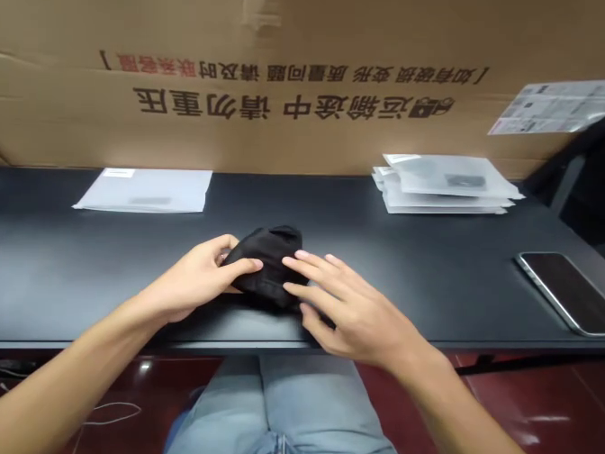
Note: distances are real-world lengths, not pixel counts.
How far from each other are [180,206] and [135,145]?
0.170 m

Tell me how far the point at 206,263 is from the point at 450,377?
0.885 ft

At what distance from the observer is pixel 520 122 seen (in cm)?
52.7

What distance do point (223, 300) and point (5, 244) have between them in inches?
12.89

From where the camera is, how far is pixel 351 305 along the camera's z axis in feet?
0.906

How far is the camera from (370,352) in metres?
0.277

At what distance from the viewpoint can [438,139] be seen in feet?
1.785

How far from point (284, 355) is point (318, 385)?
0.069 meters

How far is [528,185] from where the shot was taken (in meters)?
0.654

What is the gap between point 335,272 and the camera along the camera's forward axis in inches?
12.03

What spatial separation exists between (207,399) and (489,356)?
0.720 m

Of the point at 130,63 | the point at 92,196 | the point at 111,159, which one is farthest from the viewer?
the point at 111,159

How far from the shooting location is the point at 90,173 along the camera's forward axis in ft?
1.666

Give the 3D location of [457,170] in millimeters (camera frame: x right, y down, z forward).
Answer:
(245, -120, 505)

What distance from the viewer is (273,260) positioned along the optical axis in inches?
12.66

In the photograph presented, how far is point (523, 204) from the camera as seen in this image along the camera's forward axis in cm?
61.1

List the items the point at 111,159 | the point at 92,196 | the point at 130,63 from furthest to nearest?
the point at 111,159, the point at 92,196, the point at 130,63

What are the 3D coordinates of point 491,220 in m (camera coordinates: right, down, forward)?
(0.339, -0.015, 0.576)

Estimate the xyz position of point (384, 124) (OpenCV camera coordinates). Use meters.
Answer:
(0.128, -0.218, 0.491)

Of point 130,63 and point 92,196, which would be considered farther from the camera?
point 92,196

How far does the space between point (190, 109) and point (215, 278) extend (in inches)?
12.90

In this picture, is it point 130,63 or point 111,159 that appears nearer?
point 130,63

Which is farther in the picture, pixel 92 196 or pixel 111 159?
pixel 111 159
